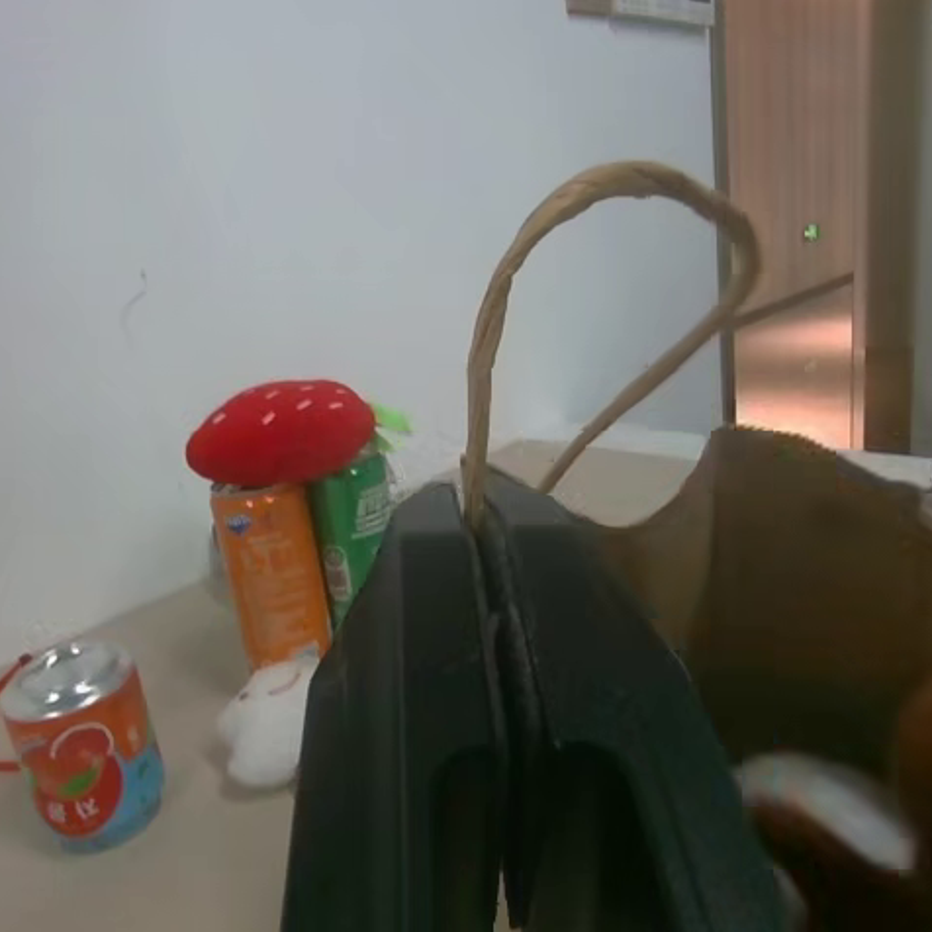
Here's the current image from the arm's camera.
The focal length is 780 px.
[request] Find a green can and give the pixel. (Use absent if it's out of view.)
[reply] (349, 531)
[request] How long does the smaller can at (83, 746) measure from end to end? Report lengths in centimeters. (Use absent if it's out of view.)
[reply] 10.6
